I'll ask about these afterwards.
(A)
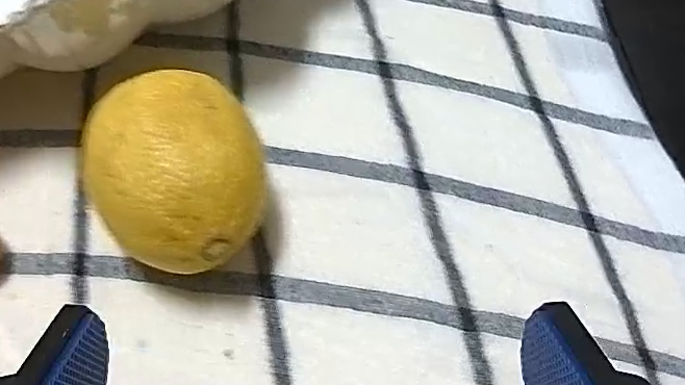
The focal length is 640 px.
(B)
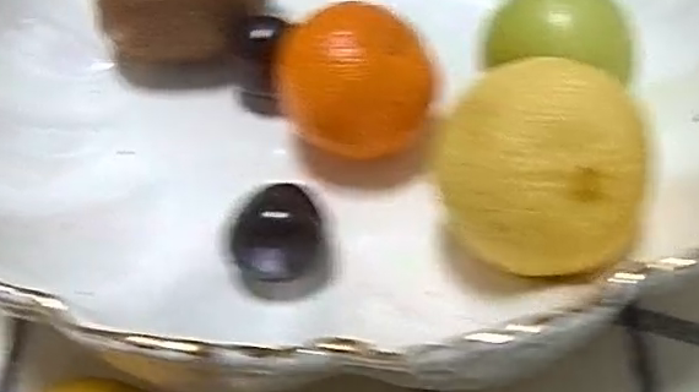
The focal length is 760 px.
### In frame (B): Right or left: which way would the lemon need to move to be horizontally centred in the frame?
left

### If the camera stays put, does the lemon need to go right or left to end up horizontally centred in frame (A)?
right

